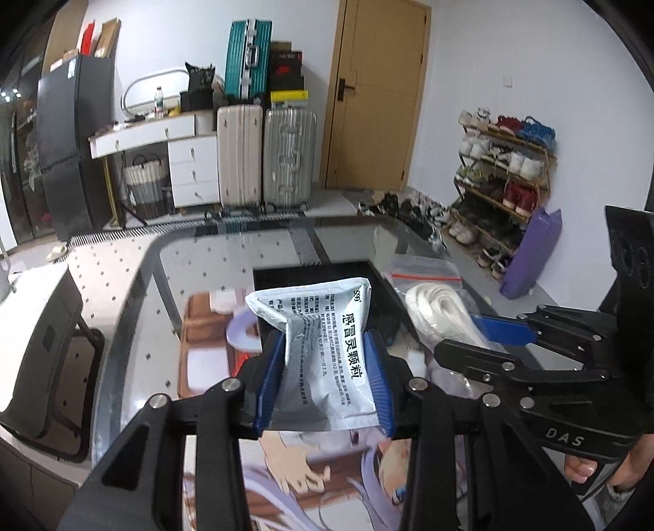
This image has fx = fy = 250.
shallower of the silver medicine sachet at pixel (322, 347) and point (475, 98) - The silver medicine sachet at pixel (322, 347)
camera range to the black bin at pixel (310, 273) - 0.4 meters
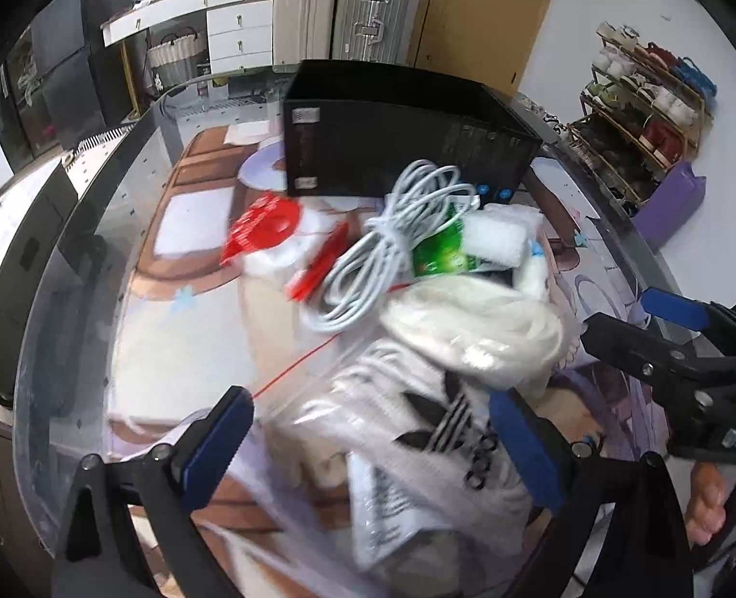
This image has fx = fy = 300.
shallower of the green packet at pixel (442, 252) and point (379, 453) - Point (379, 453)
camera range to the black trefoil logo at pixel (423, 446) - 0.1 meters
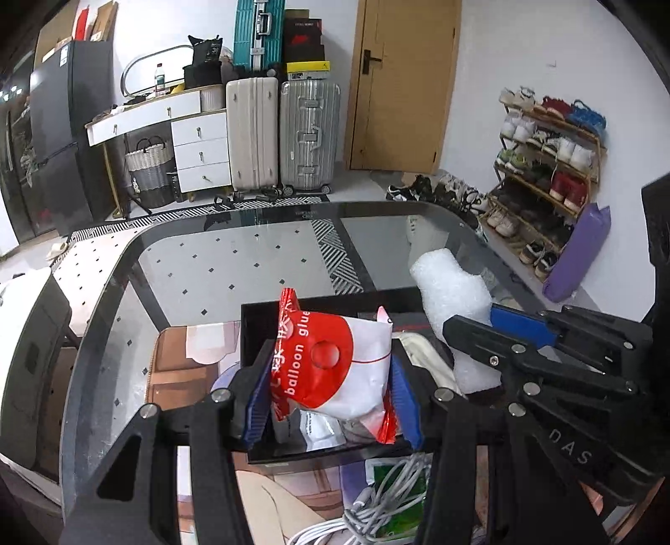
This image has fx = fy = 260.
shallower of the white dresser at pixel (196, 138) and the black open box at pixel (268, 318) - The black open box
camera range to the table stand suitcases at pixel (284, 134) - 1.3 meters
